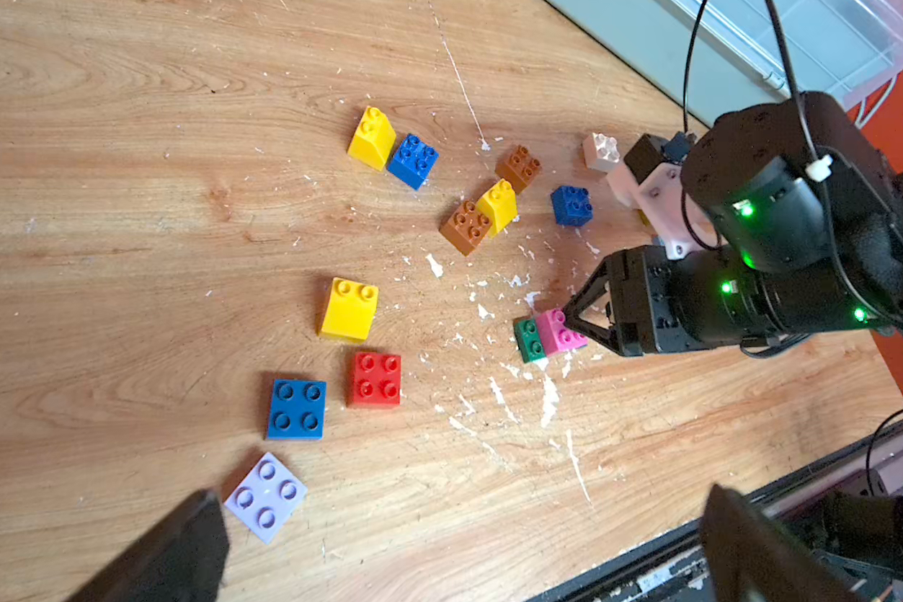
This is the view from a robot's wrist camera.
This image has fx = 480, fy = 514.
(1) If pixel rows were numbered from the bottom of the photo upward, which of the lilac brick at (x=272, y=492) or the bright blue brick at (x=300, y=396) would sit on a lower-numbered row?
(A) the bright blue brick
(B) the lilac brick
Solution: (B)
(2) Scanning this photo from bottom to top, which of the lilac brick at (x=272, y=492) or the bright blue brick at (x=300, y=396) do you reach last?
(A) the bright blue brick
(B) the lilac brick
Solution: (A)
